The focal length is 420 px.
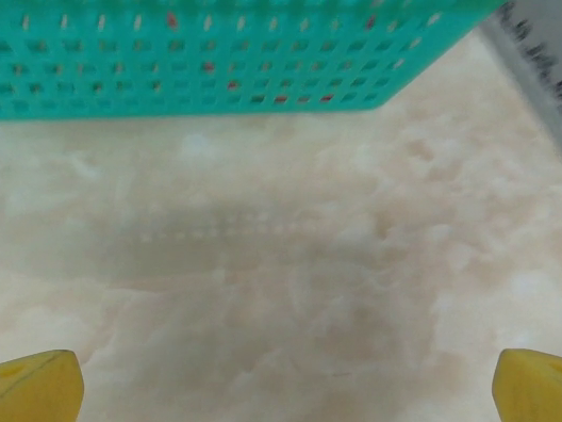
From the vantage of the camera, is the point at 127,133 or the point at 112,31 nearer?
the point at 112,31

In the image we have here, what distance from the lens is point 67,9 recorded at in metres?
0.112

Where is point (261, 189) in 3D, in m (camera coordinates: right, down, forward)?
(-0.009, -0.010, 0.188)

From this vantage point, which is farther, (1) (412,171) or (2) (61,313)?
(1) (412,171)

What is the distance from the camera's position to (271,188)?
18.9 cm

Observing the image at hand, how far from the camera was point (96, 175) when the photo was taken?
18.1 centimetres

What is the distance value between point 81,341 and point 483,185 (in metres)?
0.191

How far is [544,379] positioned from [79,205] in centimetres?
16.8

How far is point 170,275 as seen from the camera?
166 millimetres

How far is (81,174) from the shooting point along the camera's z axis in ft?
0.591

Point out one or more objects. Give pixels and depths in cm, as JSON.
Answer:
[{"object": "teal basket", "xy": [212, 49], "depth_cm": 13.9}]

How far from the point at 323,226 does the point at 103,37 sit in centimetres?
11.0

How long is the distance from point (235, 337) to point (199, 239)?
0.140 feet

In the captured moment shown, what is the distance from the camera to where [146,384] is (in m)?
0.148

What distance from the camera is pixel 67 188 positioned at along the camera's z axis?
17.6 centimetres

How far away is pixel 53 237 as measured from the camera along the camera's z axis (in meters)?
0.167

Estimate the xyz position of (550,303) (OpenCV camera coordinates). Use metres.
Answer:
(0.120, 0.041, 0.183)

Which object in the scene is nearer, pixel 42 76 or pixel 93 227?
pixel 42 76
